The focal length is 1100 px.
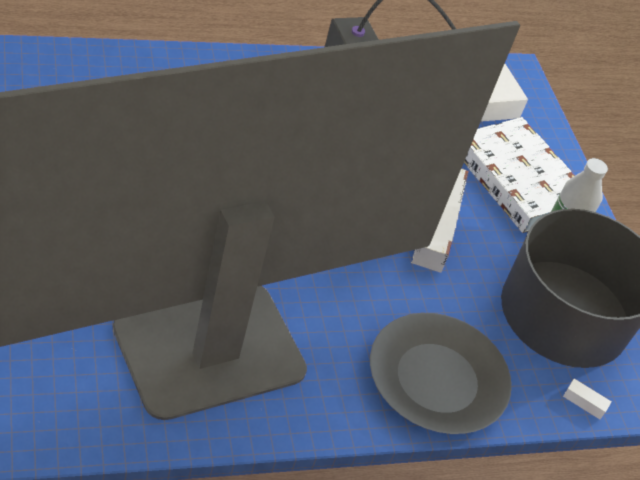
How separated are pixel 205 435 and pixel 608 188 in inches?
71.28

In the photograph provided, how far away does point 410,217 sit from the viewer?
4.577 ft

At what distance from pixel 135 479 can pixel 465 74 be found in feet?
1.998

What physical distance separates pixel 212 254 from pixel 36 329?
213 mm

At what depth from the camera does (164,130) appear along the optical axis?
108.4 centimetres

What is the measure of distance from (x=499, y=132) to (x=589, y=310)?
0.347 metres

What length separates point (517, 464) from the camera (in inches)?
88.17

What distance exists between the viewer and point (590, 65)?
323.0 cm

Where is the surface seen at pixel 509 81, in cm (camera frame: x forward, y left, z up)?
(187.0, -32.1, 26.9)

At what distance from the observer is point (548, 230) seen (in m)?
1.598

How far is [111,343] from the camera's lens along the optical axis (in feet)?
4.615

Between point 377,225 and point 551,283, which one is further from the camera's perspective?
point 551,283

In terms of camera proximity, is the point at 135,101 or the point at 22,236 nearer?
the point at 135,101

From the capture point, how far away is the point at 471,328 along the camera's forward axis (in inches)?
59.82

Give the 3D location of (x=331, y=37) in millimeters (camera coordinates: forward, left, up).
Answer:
(1719, -18, 316)

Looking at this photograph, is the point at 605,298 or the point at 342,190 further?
the point at 605,298

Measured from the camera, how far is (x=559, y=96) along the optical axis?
10.167ft
